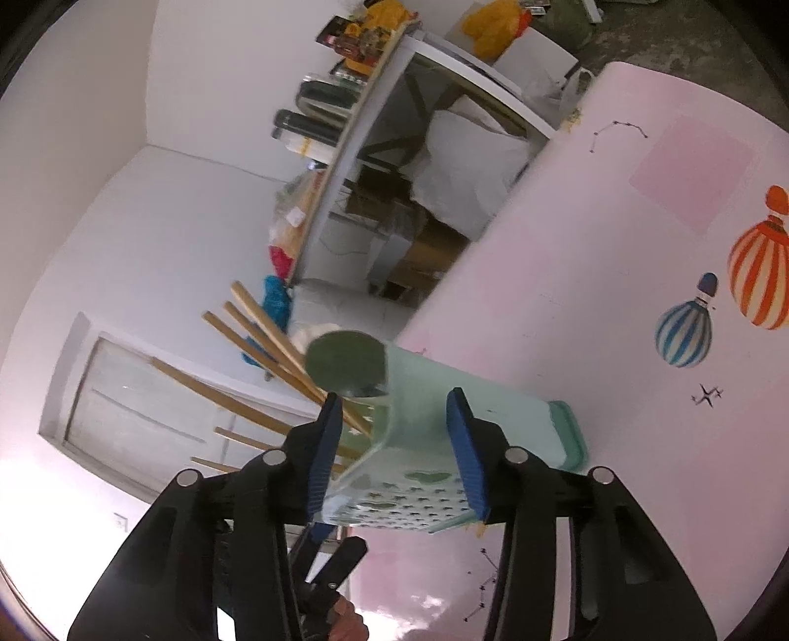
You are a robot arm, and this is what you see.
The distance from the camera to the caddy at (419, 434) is 11.9 centimeters.
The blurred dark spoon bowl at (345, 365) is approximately 3.7 centimeters in width.
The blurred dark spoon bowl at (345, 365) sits 13.3 centimeters from the camera.
